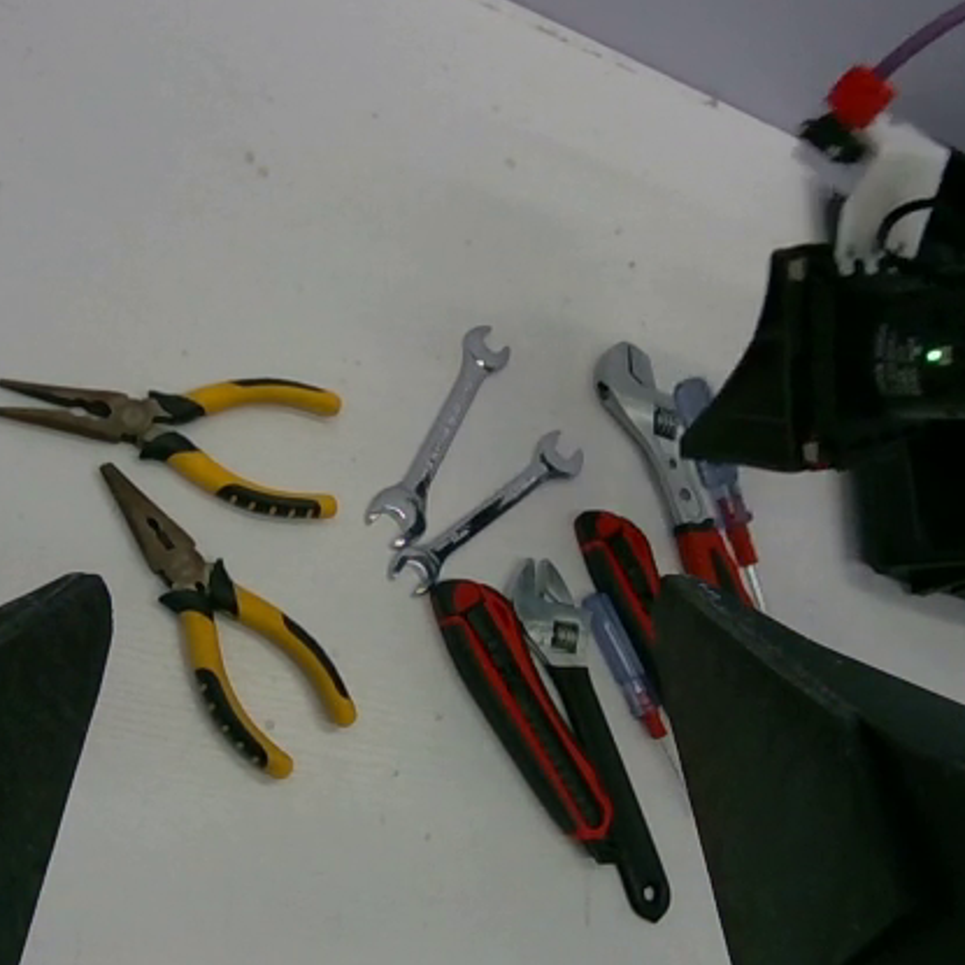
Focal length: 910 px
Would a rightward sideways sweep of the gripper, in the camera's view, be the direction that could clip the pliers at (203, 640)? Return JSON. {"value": "no"}
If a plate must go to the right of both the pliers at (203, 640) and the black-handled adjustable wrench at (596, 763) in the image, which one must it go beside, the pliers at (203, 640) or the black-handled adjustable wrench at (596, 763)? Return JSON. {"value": "the black-handled adjustable wrench"}
